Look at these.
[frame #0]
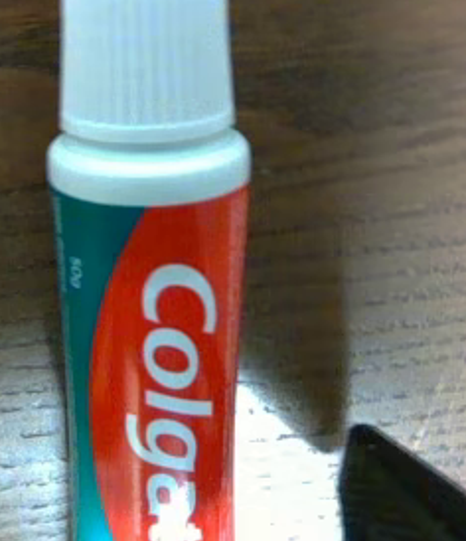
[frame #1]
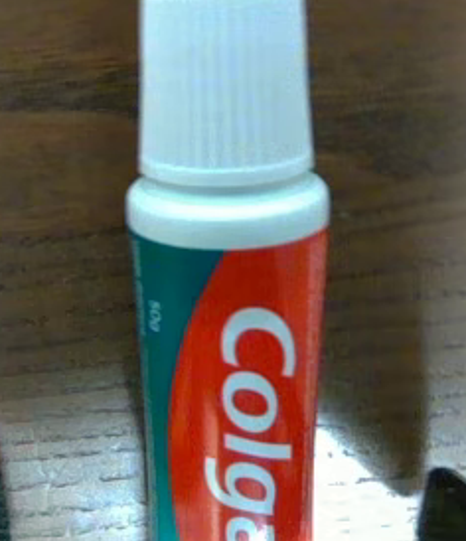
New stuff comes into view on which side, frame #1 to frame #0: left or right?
Right
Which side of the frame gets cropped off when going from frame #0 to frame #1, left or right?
Right
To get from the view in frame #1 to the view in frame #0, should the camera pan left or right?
Right
